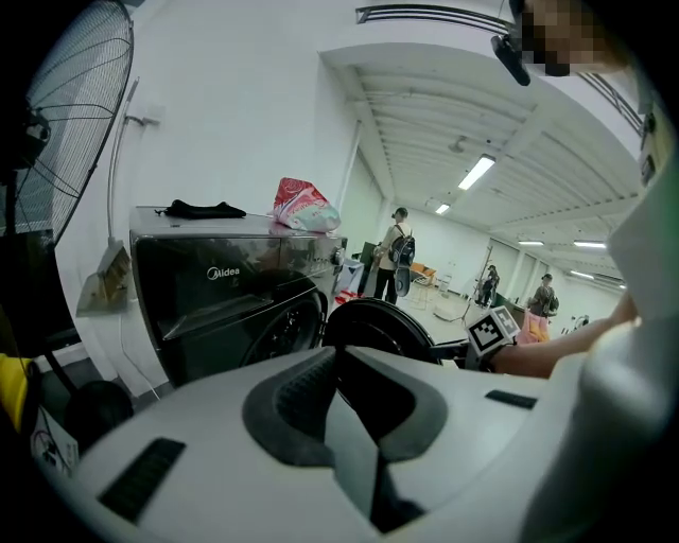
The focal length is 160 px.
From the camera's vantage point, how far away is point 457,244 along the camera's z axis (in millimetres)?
4208

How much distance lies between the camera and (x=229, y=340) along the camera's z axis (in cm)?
21.6

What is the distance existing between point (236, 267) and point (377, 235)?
4899mm

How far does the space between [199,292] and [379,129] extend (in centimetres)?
286.9

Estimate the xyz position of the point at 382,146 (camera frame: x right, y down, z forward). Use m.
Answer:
(0.736, -2.175, 2.322)

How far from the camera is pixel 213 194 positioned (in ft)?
2.133

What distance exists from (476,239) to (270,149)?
5.539 meters

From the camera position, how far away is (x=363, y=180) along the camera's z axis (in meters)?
2.780

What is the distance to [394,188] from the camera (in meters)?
4.252

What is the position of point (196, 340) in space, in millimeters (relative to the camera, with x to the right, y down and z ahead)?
(-192, 93, 163)

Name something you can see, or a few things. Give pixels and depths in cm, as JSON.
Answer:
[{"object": "machine", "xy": [229, 301], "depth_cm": 20.2}]

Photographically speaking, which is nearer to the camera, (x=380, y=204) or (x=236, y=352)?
(x=236, y=352)

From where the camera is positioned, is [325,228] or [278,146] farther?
[278,146]

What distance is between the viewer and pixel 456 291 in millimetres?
4259

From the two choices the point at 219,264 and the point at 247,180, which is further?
the point at 247,180

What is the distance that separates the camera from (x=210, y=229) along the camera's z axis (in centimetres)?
17.4

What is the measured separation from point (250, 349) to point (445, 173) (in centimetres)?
370.8

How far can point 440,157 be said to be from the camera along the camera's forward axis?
2039 mm
